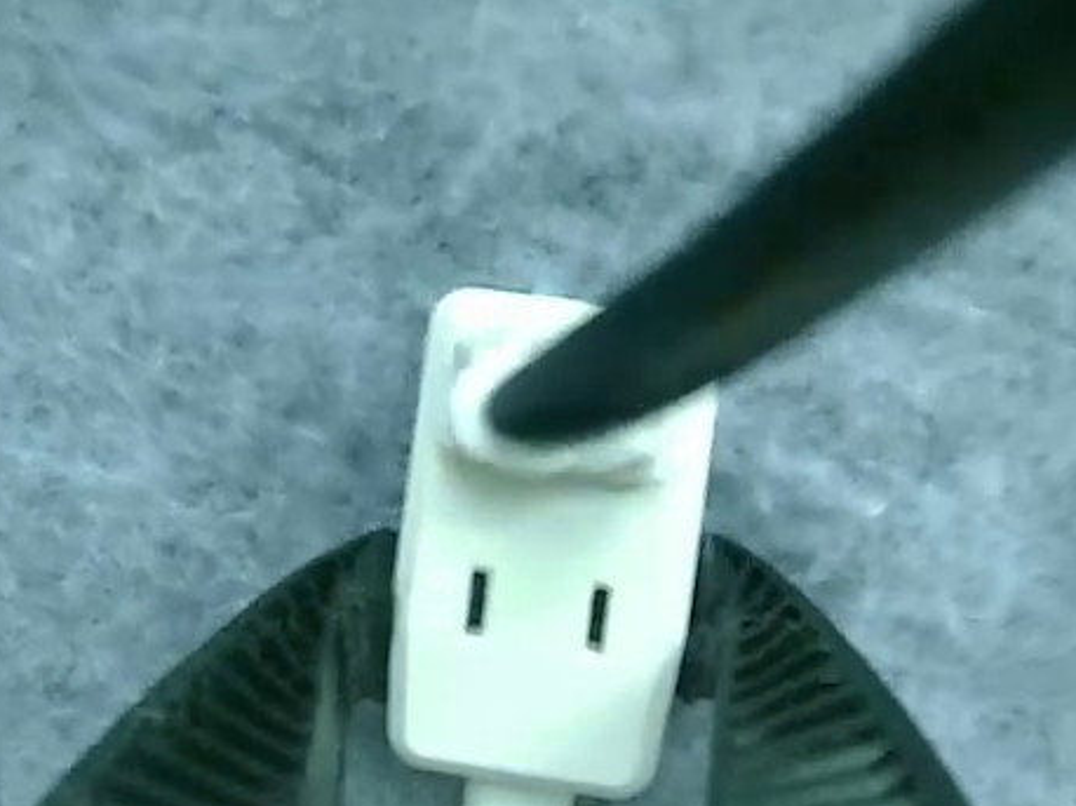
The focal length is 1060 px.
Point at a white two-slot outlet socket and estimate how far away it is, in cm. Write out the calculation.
Location: (543, 586)
Opposite edges: (401, 548), (692, 587)
Size in pixels = √((692 - 401)² + (587 - 548)²) = 294 px
Real size ≈ 2.9 cm
Distance from the camera = focal length · real size / size in pixels = 1060 · 2.9 / 294 = 10.5 cm
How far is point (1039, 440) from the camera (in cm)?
11.6
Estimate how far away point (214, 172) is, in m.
0.125
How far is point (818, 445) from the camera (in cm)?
11.9
